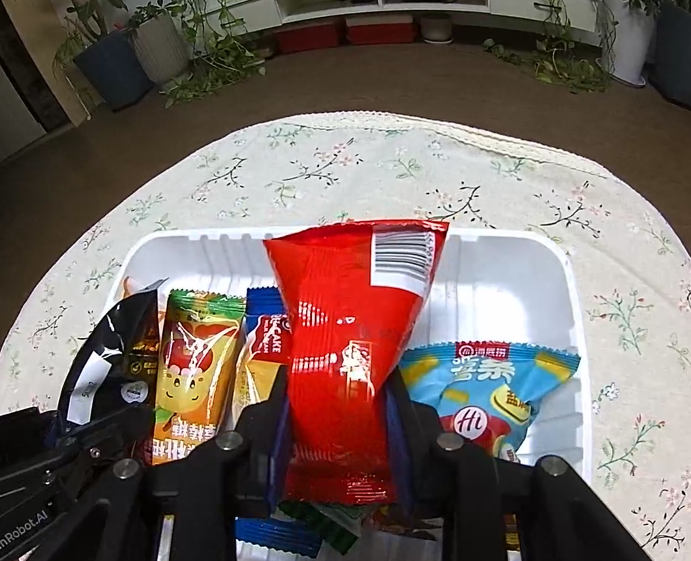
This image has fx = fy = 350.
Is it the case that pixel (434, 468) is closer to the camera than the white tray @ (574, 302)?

Yes

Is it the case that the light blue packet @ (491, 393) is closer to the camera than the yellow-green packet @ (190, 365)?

Yes

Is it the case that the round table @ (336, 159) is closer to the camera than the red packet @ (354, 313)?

No

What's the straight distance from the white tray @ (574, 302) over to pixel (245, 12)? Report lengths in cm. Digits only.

182.1

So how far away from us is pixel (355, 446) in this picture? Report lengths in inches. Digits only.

3.9

